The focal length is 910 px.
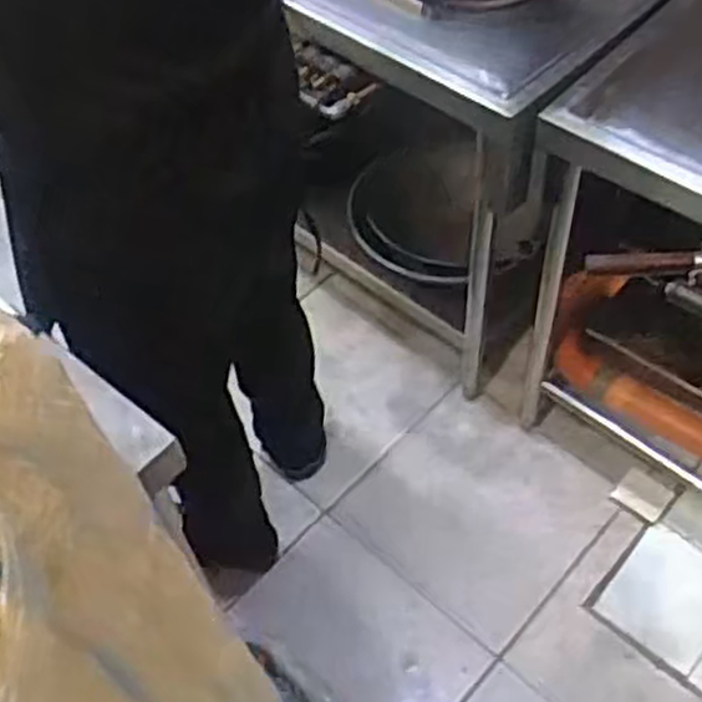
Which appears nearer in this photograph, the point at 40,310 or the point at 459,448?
the point at 40,310

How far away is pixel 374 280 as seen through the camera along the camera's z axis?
4.975 feet

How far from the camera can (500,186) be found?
1.345m

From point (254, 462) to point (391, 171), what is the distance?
578 mm

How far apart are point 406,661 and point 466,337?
573 mm

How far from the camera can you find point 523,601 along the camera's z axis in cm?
166.9

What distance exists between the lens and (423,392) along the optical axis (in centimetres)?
167.8

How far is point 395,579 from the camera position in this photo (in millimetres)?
1649

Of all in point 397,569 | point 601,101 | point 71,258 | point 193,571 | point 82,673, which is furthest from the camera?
point 397,569

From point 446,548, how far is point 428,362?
1.127 feet

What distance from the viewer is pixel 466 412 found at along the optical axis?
1.706 metres

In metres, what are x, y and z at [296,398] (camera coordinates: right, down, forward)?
(-0.094, 0.084, 1.598)

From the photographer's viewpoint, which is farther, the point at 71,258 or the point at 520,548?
the point at 520,548

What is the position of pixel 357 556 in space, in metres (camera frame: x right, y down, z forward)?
(0.013, 0.369, 1.641)

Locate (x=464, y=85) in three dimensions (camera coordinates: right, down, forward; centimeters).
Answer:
(15.2, -35.4, 119.2)

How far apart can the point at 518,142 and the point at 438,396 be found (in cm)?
57.3

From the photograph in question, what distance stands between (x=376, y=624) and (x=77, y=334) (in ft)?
2.341

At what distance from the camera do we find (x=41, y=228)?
52.07 inches

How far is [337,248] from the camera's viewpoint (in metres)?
1.449

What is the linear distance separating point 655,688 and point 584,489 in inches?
16.22

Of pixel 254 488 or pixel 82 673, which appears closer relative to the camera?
pixel 82 673

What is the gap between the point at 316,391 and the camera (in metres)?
1.609

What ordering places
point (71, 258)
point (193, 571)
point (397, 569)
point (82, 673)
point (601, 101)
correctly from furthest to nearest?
1. point (397, 569)
2. point (193, 571)
3. point (71, 258)
4. point (601, 101)
5. point (82, 673)
